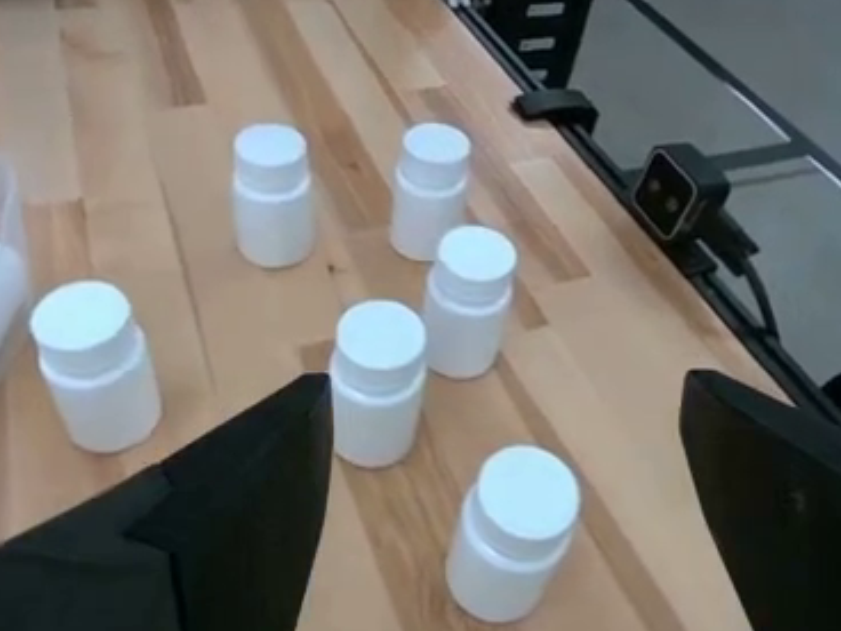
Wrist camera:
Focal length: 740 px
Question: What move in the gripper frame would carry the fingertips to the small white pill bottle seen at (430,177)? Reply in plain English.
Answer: In the end effector's own frame, reaching the small white pill bottle seen at (430,177) takes a move of 2.0 centimetres left, 2.8 centimetres down and 28.5 centimetres forward.

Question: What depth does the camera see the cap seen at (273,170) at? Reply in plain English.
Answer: In this image, the depth of the cap seen at (273,170) is roughly 36.5 centimetres.

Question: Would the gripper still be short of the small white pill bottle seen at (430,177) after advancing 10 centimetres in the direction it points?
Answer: yep

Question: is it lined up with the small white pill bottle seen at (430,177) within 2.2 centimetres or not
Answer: nope

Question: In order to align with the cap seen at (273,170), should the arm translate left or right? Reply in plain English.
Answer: To line up with the cap seen at (273,170), the gripper must shift left.

